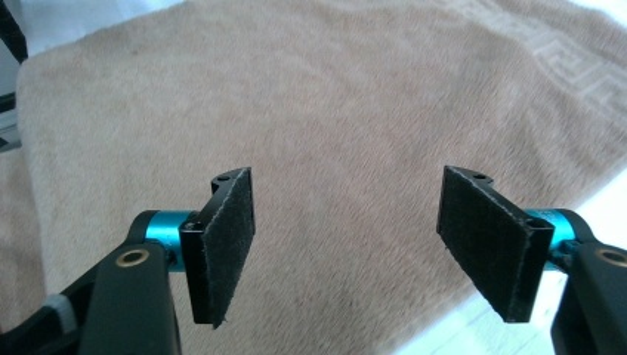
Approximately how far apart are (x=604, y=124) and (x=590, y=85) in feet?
0.124

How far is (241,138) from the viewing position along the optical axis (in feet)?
0.737

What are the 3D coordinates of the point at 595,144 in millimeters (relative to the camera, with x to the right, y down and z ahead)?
(187, -22, 212)

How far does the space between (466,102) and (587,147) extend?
81mm

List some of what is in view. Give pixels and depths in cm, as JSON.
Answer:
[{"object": "towel", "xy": [333, 111], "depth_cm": 23.7}]

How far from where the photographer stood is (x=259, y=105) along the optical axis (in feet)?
0.796

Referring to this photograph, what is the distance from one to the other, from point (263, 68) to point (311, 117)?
7.0 centimetres

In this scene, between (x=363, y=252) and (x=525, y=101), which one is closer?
(x=363, y=252)

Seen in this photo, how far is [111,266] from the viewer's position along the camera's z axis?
6.0cm

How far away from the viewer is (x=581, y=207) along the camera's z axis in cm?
18.7

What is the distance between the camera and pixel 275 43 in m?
0.286

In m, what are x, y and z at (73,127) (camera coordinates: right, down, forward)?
(-0.177, -0.036, 0.235)

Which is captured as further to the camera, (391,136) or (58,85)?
(58,85)

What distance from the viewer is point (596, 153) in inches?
8.18

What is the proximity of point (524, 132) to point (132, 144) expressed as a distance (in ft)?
0.884

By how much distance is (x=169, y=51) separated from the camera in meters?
0.285

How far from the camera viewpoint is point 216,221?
0.244ft

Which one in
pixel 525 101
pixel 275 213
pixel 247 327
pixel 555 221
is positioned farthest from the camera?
pixel 525 101
